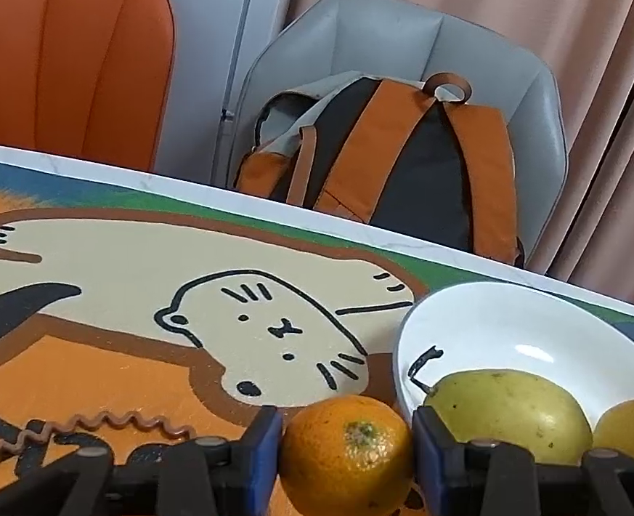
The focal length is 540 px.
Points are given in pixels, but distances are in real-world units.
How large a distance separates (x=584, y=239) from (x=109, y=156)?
139.6 centimetres

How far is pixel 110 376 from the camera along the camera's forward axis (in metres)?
0.251

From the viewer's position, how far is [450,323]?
30.5 centimetres

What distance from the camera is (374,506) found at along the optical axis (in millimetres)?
118

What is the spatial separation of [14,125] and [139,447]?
0.804 m

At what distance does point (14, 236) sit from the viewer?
32.2cm

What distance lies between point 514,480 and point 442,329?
22.0 cm

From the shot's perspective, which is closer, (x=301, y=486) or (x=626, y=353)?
(x=301, y=486)

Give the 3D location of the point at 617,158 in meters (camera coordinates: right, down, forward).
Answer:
(0.896, -0.312, 1.424)

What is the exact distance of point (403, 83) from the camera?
715mm

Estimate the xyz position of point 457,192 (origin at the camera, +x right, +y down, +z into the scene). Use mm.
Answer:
(174, -83, 653)

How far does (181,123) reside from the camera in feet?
3.238

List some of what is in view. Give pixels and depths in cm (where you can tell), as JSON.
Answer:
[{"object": "desk", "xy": [80, 271], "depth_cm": 31.0}, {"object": "white plate", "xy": [508, 315], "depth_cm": 33.0}, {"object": "green pear", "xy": [512, 427]}]

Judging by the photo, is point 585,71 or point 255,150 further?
point 585,71

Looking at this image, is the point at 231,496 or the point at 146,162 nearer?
the point at 231,496

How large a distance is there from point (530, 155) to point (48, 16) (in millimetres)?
808

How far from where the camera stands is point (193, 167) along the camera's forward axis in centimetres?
103.4

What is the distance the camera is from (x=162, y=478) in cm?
8.4
